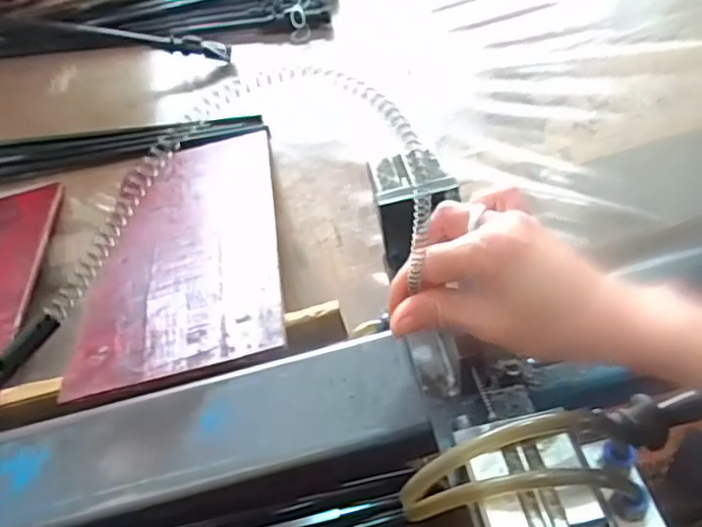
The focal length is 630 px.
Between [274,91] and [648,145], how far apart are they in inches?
19.11

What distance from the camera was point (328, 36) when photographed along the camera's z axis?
90.8 centimetres

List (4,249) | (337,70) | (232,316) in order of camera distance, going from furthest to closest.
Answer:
(337,70), (4,249), (232,316)

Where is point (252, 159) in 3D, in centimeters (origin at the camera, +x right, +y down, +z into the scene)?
(-10.4, -11.1, 66.6)

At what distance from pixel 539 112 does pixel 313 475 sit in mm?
518

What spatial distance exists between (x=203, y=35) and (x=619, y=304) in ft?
2.390

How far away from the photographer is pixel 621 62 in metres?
0.712

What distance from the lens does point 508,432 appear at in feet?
0.970

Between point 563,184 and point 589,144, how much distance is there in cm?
9.7

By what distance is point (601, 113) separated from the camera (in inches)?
26.90

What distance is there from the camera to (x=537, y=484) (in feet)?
0.925

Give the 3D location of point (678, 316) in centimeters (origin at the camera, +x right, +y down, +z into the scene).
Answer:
(15.2, 2.5, 29.0)

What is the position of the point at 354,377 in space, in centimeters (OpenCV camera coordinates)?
(0.2, 7.6, 41.7)

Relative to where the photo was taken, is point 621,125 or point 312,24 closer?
point 621,125

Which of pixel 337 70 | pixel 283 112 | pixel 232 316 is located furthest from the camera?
pixel 337 70

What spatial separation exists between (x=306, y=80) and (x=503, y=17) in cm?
35.3

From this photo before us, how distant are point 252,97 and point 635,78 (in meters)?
0.482

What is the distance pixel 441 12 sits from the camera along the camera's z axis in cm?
102.7

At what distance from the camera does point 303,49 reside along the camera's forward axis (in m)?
0.898

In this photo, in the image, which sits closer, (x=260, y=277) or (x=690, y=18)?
(x=260, y=277)

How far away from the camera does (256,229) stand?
57.3 centimetres

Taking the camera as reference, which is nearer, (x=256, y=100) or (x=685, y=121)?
(x=685, y=121)

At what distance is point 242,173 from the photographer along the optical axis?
25.54 inches
